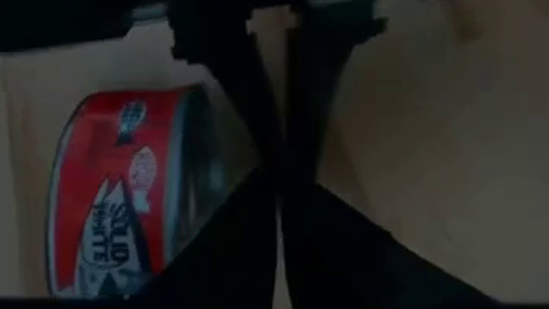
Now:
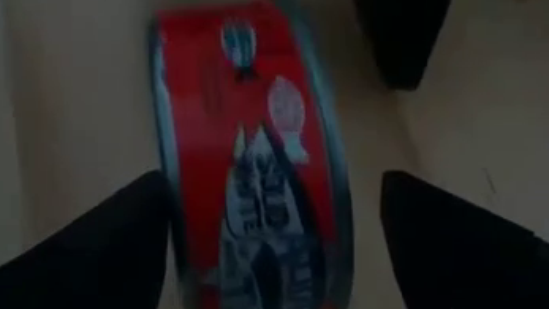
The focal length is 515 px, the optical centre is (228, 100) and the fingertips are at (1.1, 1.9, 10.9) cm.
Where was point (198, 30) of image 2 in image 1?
[106, 108]
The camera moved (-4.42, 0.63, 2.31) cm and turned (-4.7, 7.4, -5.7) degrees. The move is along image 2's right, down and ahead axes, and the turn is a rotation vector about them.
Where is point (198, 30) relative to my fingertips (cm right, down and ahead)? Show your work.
In image 1: (106, 108)
Lens distortion: small
With the camera's turn undone = (106, 108) rotated by (4.7, -7.4, 5.7) degrees = (35, 49)
Disparity in x = 35 - 198 = -163 px
Pixels from centre = 35 - 228 = -193 px
Depth = (focal length * move right - pixels from centre * move ahead) / disparity = (515 * (-4.42) - (-193) * 2.31) / (-163) = (-2276.3 - (-445.83)) / (-163) = -1830.47 / (-163) = 11.2 cm
Right of the camera = (x - centre x) * depth / focal length = (198 - 228) * 11.2 / 515 = -0.7 cm
Down from the camera = (y - centre y) * depth / focal length = (30 - 100) * 11.2 / 515 = -1.5 cm
Offset = (right, down, depth) - fingertips = (-0.7, -1.5, 11.2) - (1.1, 1.9, 10.9) = (-1.8, -3.4, 0.3) cm
Between the fingers? no
